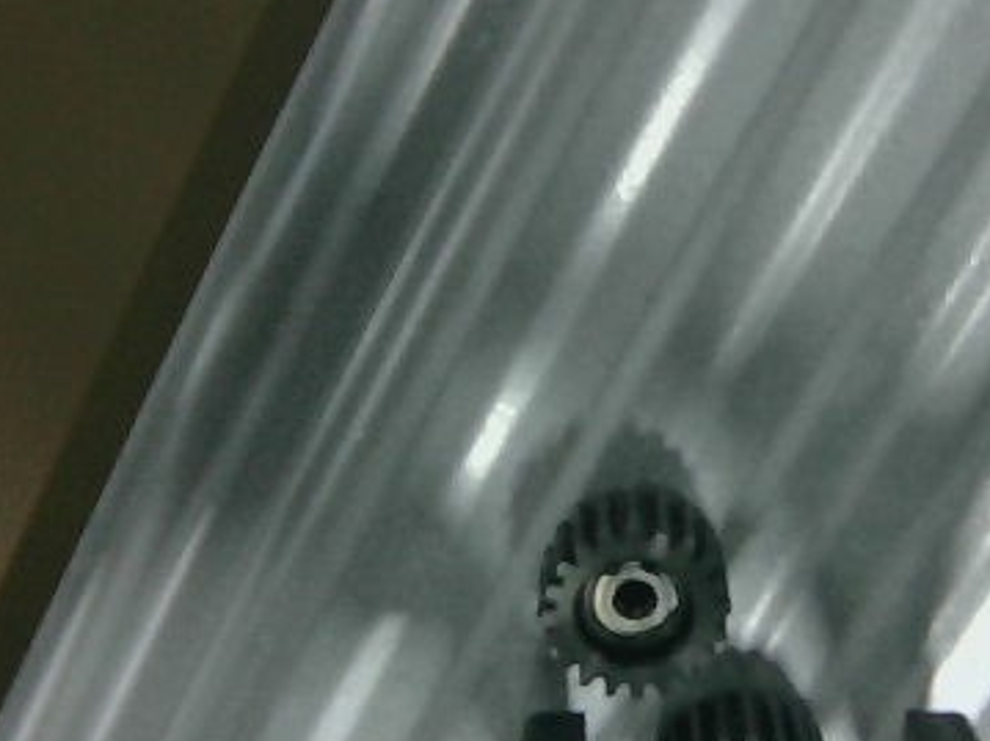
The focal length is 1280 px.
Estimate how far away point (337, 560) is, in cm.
15.2
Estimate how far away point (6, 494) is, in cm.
15.2
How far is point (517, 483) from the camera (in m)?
0.15
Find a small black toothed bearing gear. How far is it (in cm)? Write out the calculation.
Pixel: (635, 599)
Edge pixels: (618, 491), (644, 687)
Size in the image = √((644 - 618)² + (687 - 491)²) = 198 px
Physical size ≈ 2.2 cm
Depth = focal length · physical size / size in the image = 1280 · 2.2 / 198 = 14.2 cm
